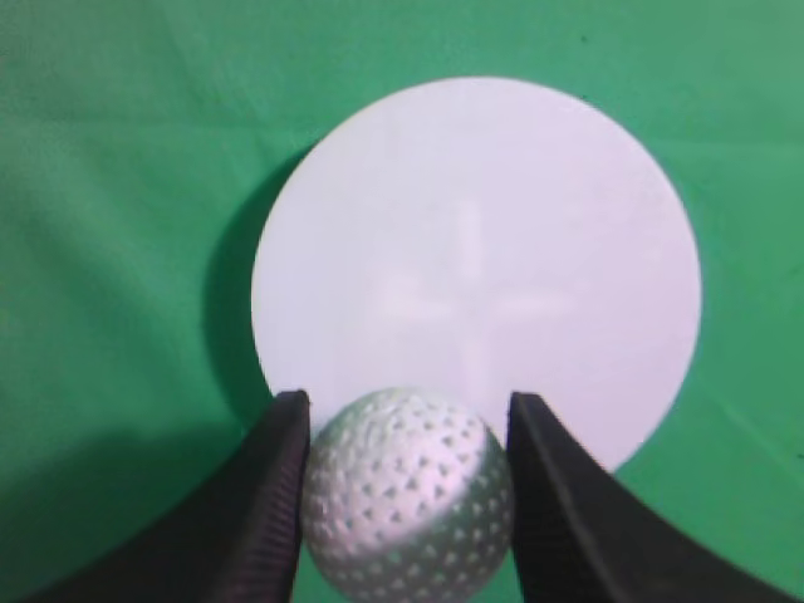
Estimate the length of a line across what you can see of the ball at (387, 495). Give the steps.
Real size: about 3.5 cm
Edges: (303, 495), (510, 495)
Size in the image = 510 - 303 = 207 px
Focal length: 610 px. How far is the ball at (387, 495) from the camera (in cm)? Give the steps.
Depth = focal length * real size / size in the image = 610 * 3.5 / 207 = 10.3 cm
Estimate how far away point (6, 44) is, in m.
0.18
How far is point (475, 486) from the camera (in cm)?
10.2
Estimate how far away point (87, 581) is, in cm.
6.2
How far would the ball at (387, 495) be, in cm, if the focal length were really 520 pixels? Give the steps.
Depth = focal length * real size / size in the image = 520 * 3.5 / 207 = 8.8 cm
